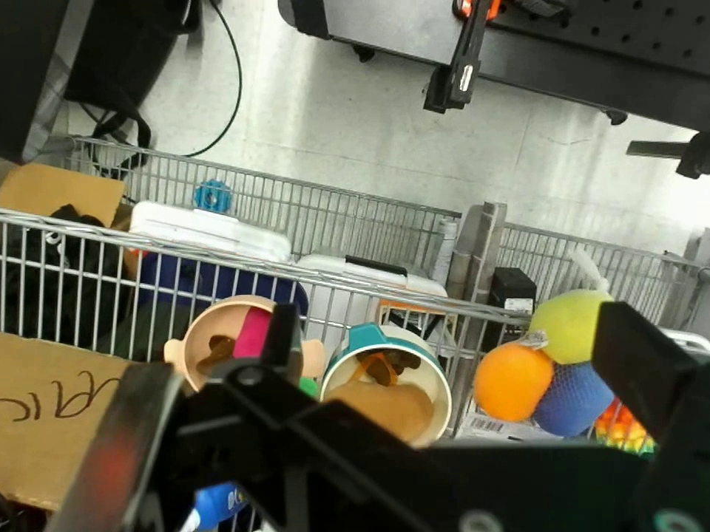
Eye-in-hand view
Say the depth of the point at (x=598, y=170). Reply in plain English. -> About 48.7 in from the camera.
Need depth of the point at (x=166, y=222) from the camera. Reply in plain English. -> Looks like 39.3 in.
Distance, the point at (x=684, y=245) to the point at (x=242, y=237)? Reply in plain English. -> That's roughly 39.8 in.
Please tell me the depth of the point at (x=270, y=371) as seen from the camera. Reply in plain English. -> About 4.6 in.
